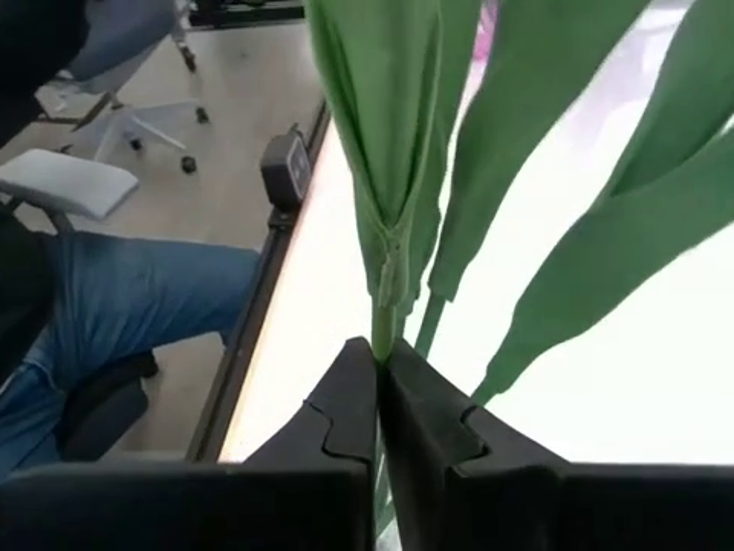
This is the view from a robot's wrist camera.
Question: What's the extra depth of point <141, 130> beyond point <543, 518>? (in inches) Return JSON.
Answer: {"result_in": 82.8}

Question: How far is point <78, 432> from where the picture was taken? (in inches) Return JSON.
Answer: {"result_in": 20.8}

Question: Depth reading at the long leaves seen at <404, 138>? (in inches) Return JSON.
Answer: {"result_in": 3.5}

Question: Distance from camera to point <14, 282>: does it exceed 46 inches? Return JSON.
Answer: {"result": false}

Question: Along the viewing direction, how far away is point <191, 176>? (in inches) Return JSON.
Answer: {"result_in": 75.0}

